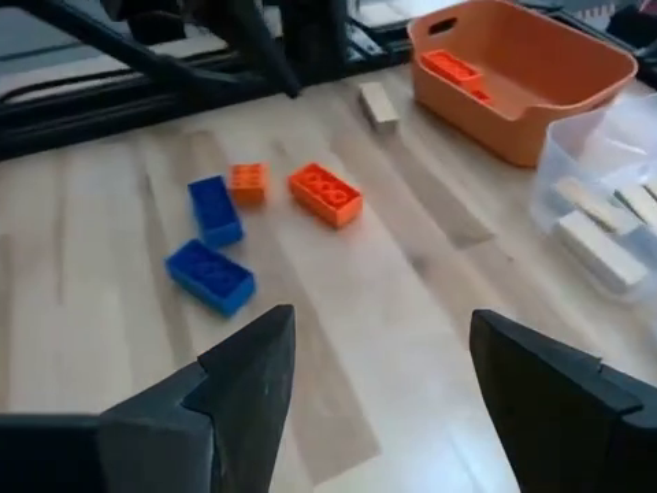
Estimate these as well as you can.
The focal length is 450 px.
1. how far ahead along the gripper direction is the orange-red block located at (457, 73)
about 40.6 centimeters
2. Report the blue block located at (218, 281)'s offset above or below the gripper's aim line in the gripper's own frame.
down: 8.3 centimeters
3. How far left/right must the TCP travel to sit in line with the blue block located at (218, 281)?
left: 10.6 centimeters
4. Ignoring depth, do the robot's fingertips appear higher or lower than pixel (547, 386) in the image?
higher
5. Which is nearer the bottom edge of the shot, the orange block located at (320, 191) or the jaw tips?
the jaw tips
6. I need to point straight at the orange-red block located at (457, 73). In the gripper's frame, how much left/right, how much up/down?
right: 10.6 centimeters; up: 6.4 centimeters
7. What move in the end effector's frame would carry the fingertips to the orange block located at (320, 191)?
left: 3.3 centimeters; down: 3.5 centimeters; forward: 28.7 centimeters
